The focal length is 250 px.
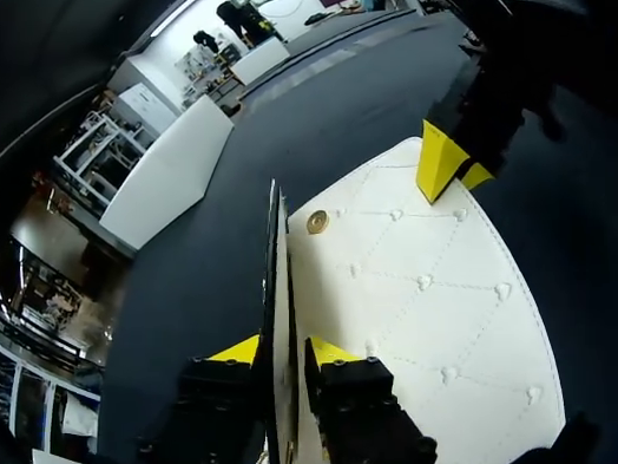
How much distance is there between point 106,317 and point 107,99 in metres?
3.96

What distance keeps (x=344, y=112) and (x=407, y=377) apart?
1.238 ft

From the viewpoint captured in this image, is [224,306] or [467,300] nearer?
[467,300]

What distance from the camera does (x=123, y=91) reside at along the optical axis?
331.3cm

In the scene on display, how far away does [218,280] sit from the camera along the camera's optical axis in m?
0.29

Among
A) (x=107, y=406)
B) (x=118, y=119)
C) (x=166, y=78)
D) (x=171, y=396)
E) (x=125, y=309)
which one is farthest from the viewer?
(x=166, y=78)

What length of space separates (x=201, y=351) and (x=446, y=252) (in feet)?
0.82

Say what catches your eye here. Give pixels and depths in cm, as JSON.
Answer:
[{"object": "round brass snap", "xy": [316, 221], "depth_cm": 18.5}, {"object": "bag", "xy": [426, 312], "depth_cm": 10.0}]

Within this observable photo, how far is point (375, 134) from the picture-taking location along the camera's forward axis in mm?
291

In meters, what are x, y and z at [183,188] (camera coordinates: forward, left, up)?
(0.456, 0.252, 0.093)

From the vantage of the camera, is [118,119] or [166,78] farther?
[166,78]

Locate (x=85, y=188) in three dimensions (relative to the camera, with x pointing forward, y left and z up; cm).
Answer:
(188.7, 241.2, 54.8)

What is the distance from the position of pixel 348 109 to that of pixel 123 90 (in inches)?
220.49

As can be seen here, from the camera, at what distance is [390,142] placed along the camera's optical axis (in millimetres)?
265

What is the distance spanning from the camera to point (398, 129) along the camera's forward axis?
0.27m

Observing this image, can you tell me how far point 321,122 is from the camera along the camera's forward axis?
1.283ft

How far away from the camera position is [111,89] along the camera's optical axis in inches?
129.22

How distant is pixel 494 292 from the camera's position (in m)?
0.08
